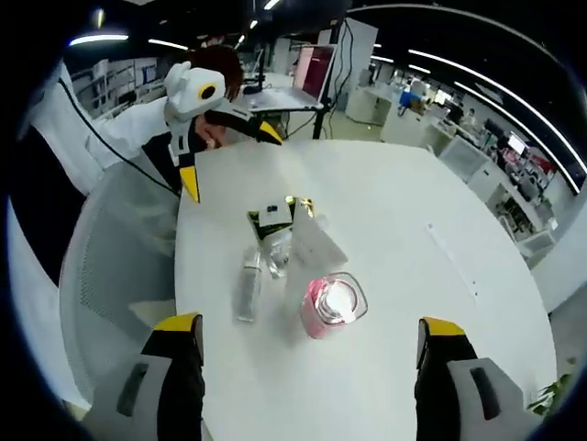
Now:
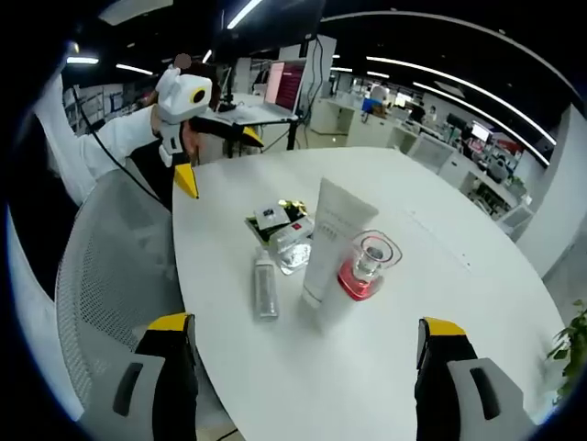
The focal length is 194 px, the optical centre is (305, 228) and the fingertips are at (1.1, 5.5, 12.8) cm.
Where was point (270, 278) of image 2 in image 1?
[255, 282]
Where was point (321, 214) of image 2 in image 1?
[296, 242]
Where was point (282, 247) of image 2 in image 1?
[275, 250]
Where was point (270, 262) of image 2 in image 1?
[259, 265]
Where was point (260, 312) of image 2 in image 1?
[238, 315]
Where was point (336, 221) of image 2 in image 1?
[307, 252]
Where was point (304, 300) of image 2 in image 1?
[285, 309]
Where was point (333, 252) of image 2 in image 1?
[304, 279]
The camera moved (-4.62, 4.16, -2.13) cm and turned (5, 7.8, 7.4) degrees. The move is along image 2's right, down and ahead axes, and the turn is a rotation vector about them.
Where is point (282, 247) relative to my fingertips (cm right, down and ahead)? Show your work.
Same point in image 1: (275, 250)
Lens distortion: small
With the camera's turn undone = (275, 250) rotated by (-5, -7.8, -7.4) degrees = (251, 274)
Disparity in x = 251 - 282 = -31 px
Pixels from centre = 251 - 305 = -54 px
Depth = (focal length × move right - pixels from centre × move ahead) / disparity = (194 × (-4.62) - (-54) × (-2.13)) / (-31) = (-896.28 - 115.02) / (-31) = -1011.3 / (-31) = 32.6 cm
Right of the camera ≈ -4.0 cm
Down from the camera ≈ 3.1 cm
From the fingertips = (right, down, depth) - fingertips = (-4.0, 3.1, 32.6) - (1.1, 5.5, 12.8) = (-5.1, -2.4, 19.8) cm
Between the fingers? no
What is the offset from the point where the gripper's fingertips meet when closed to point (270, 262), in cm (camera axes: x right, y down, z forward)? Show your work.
Same point in image 1: (259, 265)
Lens distortion: small
With the camera's turn undone = (259, 265) rotated by (-5, -7.8, -7.4) degrees = (235, 293)
Disparity in x = 235 - 270 = -35 px
Pixels from centre = 235 - 305 = -70 px
Depth = (focal length × move right - pixels from centre × move ahead) / disparity = (194 × (-4.62) - (-70) × (-2.13)) / (-35) = (-896.28 - 149.1) / (-35) = -1045.38 / (-35) = 29.9 cm
Right of the camera = (x - centre x) × depth / focal length = (270 - 305) × 29.9 / 194 = -5.4 cm
Down from the camera = (y - centre y) × depth / focal length = (262 - 228) × 29.9 / 194 = 5.2 cm
From the fingertips = (right, down, depth) - fingertips = (-5.4, 5.2, 29.9) - (1.1, 5.5, 12.8) = (-6.5, -0.3, 17.1) cm
Between the fingers? no
